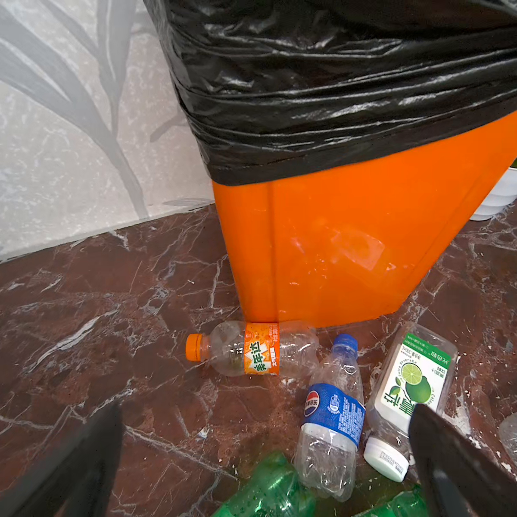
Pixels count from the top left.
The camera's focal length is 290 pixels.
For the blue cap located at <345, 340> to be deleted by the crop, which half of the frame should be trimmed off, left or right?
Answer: Right.
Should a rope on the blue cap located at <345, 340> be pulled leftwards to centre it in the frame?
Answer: Yes.
